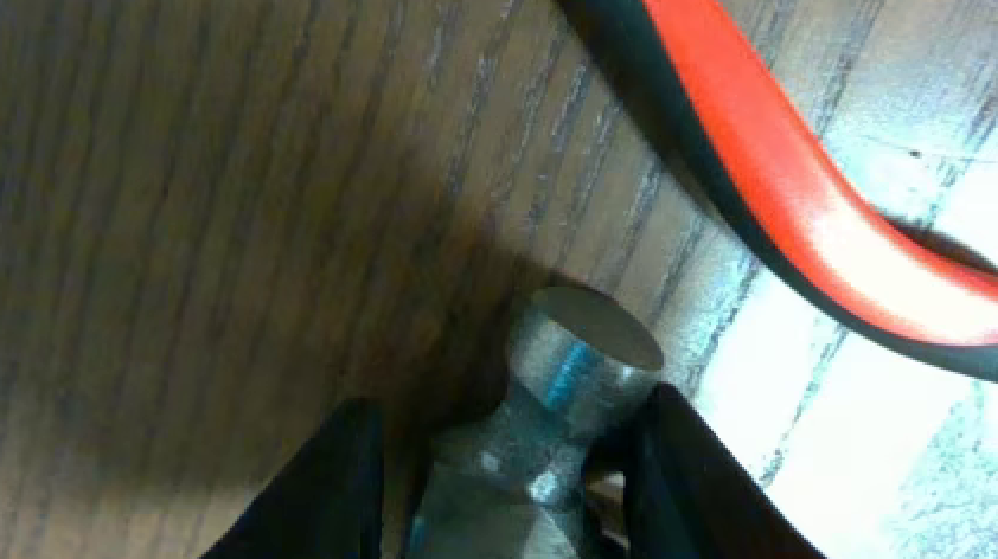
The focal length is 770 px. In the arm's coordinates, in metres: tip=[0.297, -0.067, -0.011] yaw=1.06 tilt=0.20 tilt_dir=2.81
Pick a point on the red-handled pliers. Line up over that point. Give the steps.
Red-handled pliers: pixel (733, 91)
Spot straight below the gripper: (463, 461)
Error right in the image ≈ 0.026 m
Error up in the image ≈ 0.048 m
Image right, in the arm's axes = (cos(yaw), sin(yaw)) = (cos(1.06), sin(1.06)) = (0.489, 0.872)
Image up, in the arm's axes = (-sin(yaw), cos(yaw)) = (-0.872, 0.489)
Move = error right · image right + error up · image up = 0.026 · (0.489, 0.872) + 0.048 · (-0.872, 0.489) = (-0.029, 0.046) m
Target = tip + move = (0.297, -0.067) + (-0.029, 0.046) = (0.268, -0.021) m
Distance to move = √((-0.029)² + 0.046²) = 0.054 m
Lined up to begin with (within 0.02 m)? 0.054 ≥ 0.02, so no
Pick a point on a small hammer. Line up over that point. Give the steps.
Small hammer: pixel (565, 370)
Spot straight below the gripper: (463, 461)
Error right in the image ≈ 0.011 m
Error up in the image ≈ 0.018 m
Image right, in the arm's axes = (cos(yaw), sin(yaw)) = (cos(1.06), sin(1.06)) = (0.489, 0.872)
Image up, in the arm's axes = (-sin(yaw), cos(yaw)) = (-0.872, 0.489)
Move = error right · image right + error up · image up = 0.011 · (0.489, 0.872) + 0.018 · (-0.872, 0.489) = (-0.010, 0.018) m
Target = tip + move = (0.297, -0.067) + (-0.010, 0.018) = (0.287, -0.049) m
Distance to move = √((-0.010)² + 0.018²) = 0.021 m
Lined up to begin with (within 0.02 m)? 0.021 ≥ 0.02, so no
